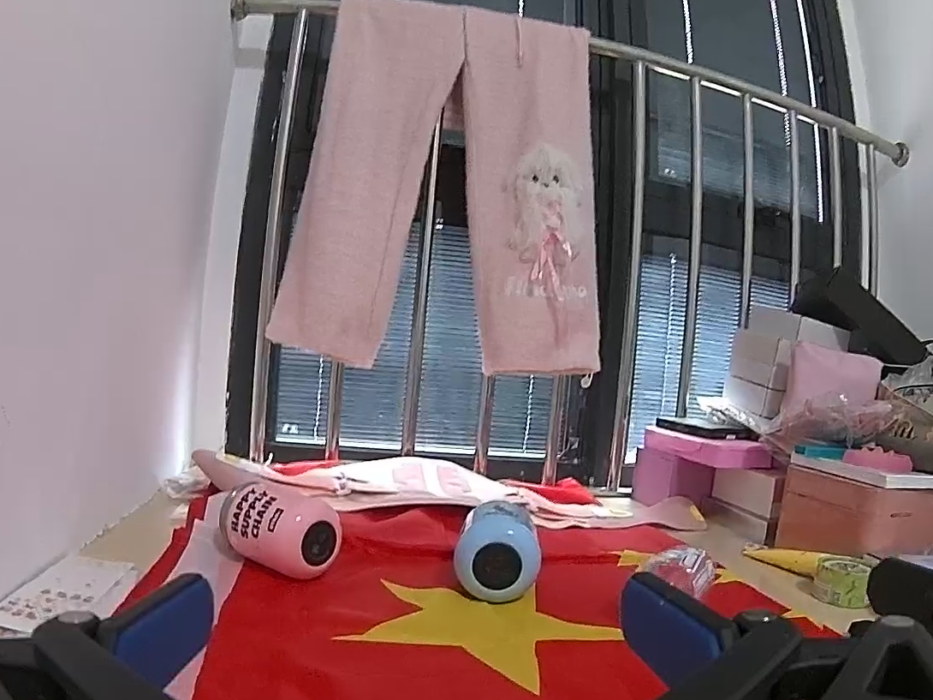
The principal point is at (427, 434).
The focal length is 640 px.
Provide the 3D position vector of the light blue cylindrical cup in the camera's frame, axes x right, y down, z forward, in cm.
Answer:
(6.8, 12.1, 57.6)
